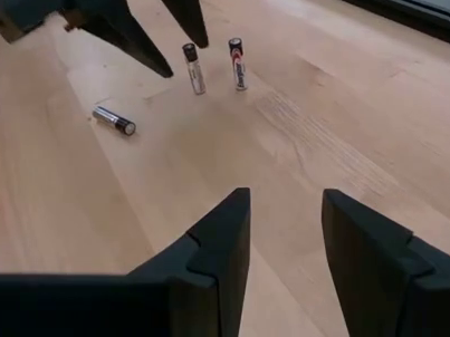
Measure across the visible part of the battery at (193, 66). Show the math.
True size ≈ 4.4 cm
Edges: (188, 43), (200, 94)
Apparent size = √((200 − 188)² + (94 − 43)²) = 52 px
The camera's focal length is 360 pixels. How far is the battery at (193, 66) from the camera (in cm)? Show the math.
Distance = focal length × true size / apparent size = 360 × 4.4 / 52 = 30.5 cm
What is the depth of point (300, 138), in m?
0.25
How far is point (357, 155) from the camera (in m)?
0.23
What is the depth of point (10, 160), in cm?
26.9
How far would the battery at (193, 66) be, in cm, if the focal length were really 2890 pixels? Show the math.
Distance = focal length × true size / apparent size = 2890 × 4.4 / 52 = 244.5 cm
